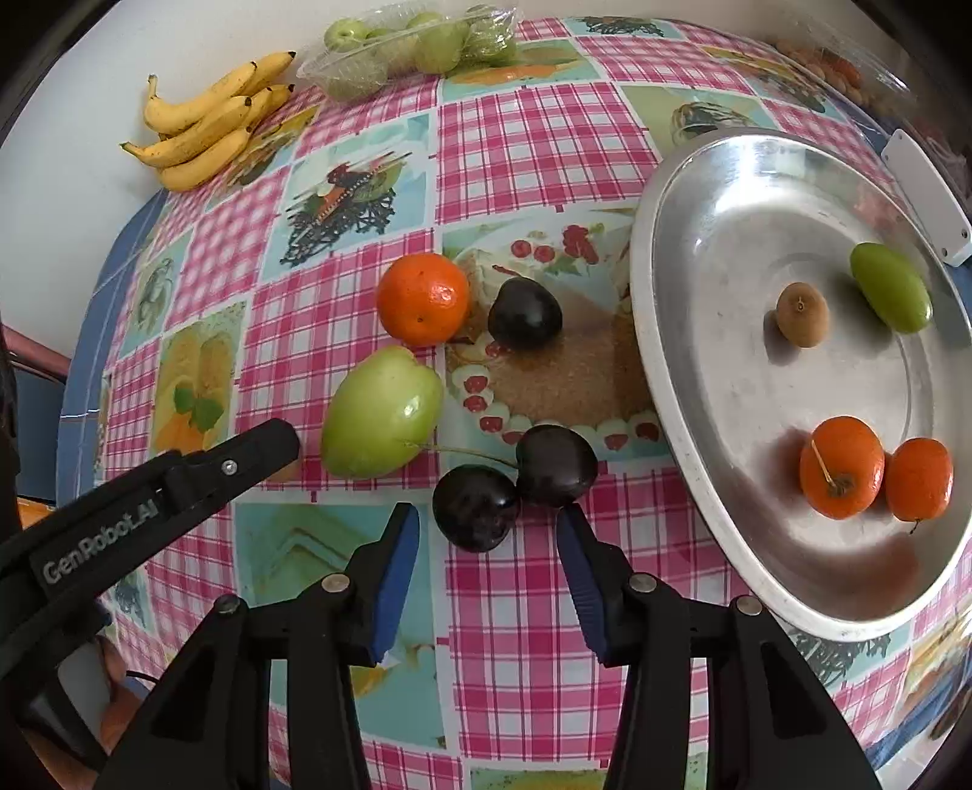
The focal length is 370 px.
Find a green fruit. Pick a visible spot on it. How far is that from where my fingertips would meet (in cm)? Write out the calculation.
Where the fingertips would meet: pixel (487, 520), depth ≈ 12.9 cm
Green fruit: pixel (386, 407), depth ≈ 11.9 cm
Ahead = object depth - fingertip depth = 11.9 - 12.9 = -1.0 cm
Right of the fingertips ≈ -3.3 cm
Down from the fingertips ≈ -4.0 cm
Straight-line distance = sqrt(ahead^2 + right^2 + down^2) = sqrt((-1.0)^2 + (-3.3)^2 + (-4.0)^2) = 5.3 cm
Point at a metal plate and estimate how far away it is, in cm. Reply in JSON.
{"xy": [747, 215], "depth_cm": 13.0}
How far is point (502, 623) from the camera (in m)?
0.125
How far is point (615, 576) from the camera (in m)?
0.073
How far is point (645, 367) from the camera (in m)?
0.101
